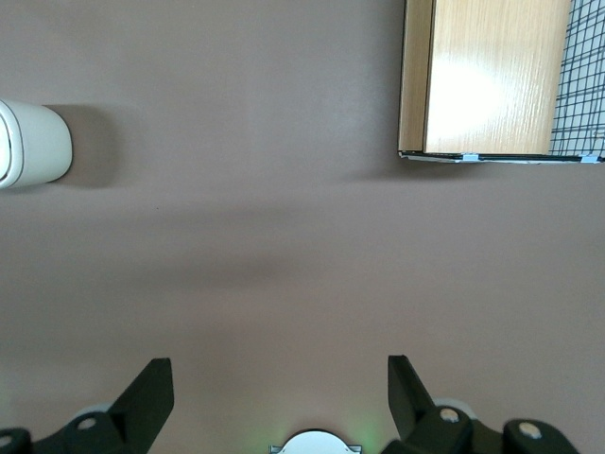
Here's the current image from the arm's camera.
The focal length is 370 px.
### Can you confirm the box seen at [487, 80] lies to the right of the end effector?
Yes

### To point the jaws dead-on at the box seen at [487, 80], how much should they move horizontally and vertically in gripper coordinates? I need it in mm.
230 millimeters right; 195 millimeters up

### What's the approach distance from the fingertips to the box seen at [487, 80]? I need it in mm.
318 millimeters

